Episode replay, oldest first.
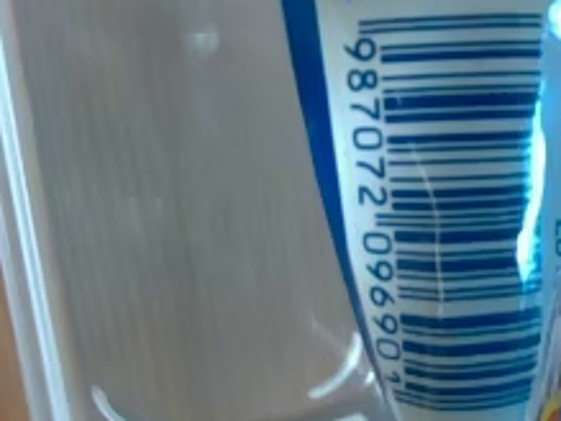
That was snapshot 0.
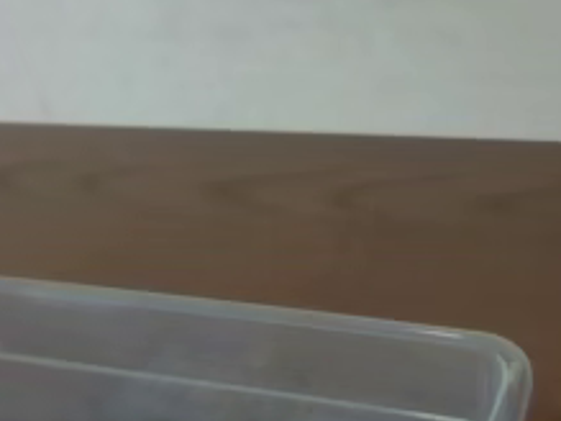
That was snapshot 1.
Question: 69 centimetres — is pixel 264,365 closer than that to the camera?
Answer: Yes

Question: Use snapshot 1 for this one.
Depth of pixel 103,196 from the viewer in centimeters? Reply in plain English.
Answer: The depth is 62.2 centimetres.

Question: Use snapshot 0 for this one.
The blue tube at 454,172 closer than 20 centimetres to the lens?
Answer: Yes

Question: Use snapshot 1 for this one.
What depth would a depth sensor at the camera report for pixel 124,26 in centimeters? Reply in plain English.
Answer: Depth: 72.9 centimetres.

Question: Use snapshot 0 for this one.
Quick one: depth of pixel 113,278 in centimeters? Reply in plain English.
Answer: Estimated at 30.7 centimetres.

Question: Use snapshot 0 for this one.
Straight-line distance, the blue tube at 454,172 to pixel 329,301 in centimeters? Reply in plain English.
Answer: approx 26.8 centimetres

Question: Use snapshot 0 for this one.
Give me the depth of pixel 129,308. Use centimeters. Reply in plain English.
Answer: About 31.1 centimetres.

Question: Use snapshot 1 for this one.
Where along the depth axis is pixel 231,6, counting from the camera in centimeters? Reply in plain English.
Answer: Roughly 67.5 centimetres.

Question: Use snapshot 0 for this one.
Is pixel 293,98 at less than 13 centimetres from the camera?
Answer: No

